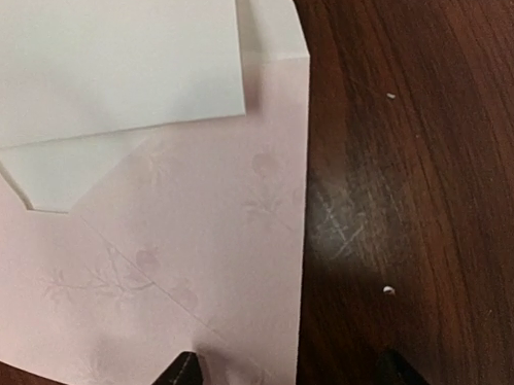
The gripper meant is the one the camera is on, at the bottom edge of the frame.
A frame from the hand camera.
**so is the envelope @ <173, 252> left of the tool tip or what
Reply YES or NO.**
YES

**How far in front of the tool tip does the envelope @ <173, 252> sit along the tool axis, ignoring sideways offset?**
1.7 centimetres

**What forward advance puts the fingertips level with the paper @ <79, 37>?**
2.8 centimetres

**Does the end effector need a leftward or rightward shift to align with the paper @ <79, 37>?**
Left

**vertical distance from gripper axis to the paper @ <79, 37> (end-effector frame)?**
Up 9.2 centimetres

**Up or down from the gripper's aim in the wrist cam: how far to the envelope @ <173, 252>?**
Up 3.1 centimetres

